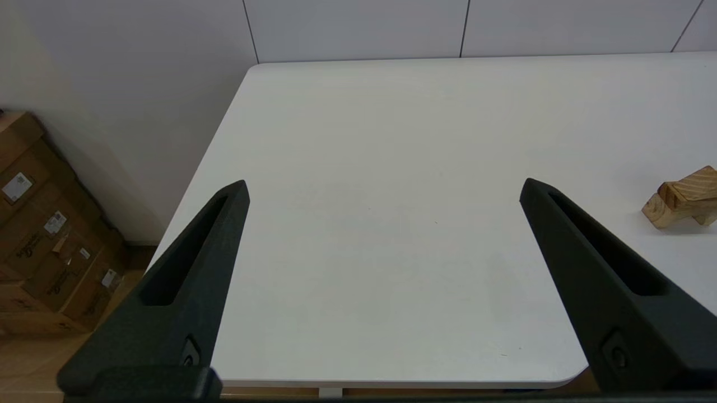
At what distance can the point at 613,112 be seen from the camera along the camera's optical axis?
22.18 inches

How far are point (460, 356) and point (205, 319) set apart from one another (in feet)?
0.906

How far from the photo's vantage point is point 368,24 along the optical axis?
66.9 cm

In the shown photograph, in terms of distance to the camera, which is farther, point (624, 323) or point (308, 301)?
point (308, 301)

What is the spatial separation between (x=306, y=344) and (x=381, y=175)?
0.235m

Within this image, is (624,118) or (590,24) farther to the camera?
(590,24)

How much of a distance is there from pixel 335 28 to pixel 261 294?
1.740 feet

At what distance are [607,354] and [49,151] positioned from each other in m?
1.258

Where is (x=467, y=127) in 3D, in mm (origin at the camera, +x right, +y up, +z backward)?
(155, 118, -543)

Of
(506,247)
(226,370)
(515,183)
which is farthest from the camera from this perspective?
(515,183)

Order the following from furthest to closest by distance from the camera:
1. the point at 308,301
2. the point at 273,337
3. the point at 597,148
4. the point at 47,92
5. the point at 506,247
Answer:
the point at 47,92 > the point at 597,148 > the point at 506,247 > the point at 308,301 > the point at 273,337

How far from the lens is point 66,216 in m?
1.015

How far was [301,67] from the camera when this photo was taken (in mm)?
694

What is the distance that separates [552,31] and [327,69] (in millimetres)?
427

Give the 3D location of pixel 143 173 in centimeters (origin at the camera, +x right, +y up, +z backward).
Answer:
(-59.9, 9.0, -97.3)

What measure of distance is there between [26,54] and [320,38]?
0.649 m

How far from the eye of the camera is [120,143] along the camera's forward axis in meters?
0.899

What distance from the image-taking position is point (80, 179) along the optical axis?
3.451 ft

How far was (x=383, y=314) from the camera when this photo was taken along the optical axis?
0.338m

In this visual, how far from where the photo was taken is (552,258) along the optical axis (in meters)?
0.105

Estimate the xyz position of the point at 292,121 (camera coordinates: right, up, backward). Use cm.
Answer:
(-11.2, 13.4, -56.6)

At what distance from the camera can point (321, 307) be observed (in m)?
0.344

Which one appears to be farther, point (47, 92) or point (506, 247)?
point (47, 92)
